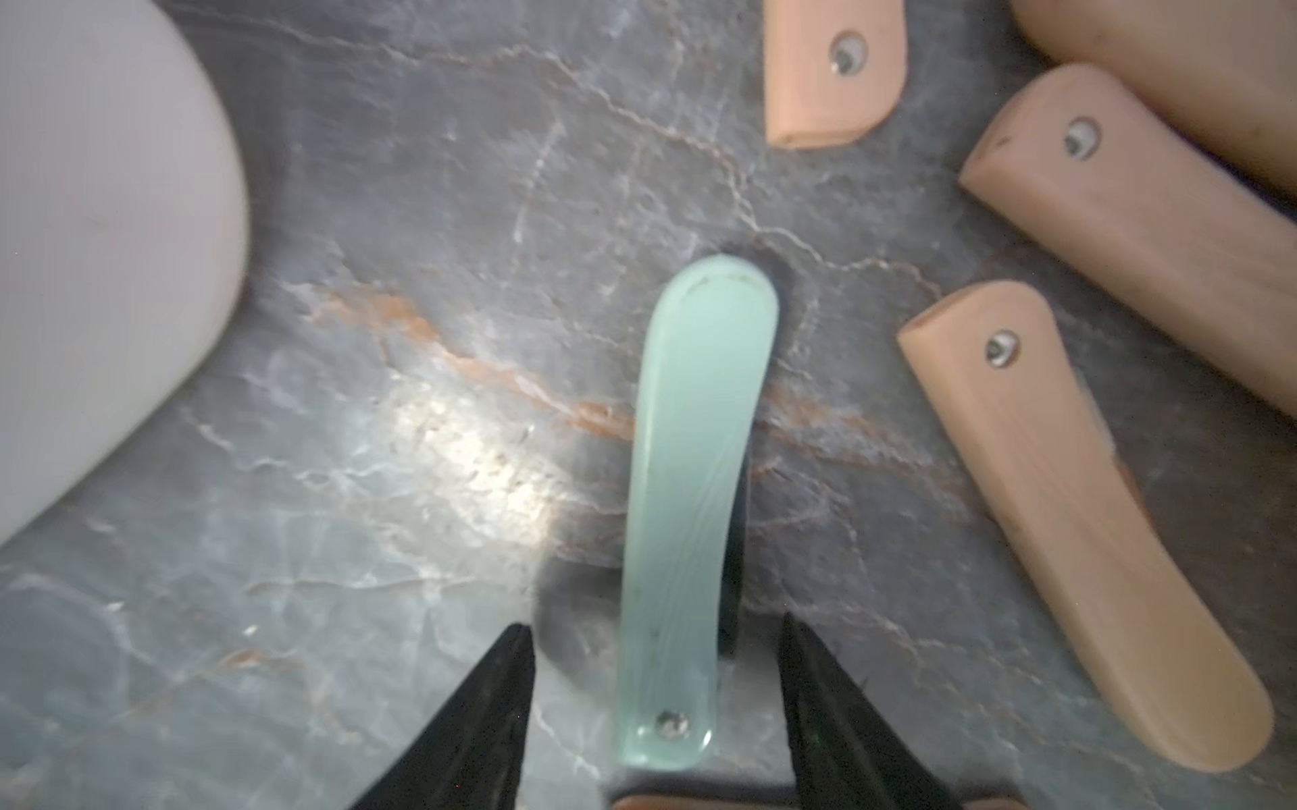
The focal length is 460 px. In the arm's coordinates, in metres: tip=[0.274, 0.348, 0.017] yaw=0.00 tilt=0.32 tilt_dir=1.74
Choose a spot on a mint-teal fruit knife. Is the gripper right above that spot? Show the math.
Mint-teal fruit knife: at (690, 491)
Spot straight below the gripper: (652, 655)
Error right in the picture ≈ 0.007 m
Error up in the picture ≈ 0.036 m
Picture right, in the arm's axes = (cos(yaw), sin(yaw)) = (cos(0.00), sin(0.00)) = (1.000, 0.000)
Picture up, in the arm's axes = (-sin(yaw), cos(yaw)) = (0.000, 1.000)
Move = error right × picture right + error up × picture up = 0.007 × (1.000, 0.000) + 0.036 × (0.000, 1.000) = (0.007, 0.036) m
New position = tip + move = (0.274, 0.348) + (0.007, 0.036) = (0.281, 0.384) m
Distance to move = √(0.007² + 0.036²) = 0.037 m
Lined up (within 0.02 m)? 0.037 ≥ 0.02, so no
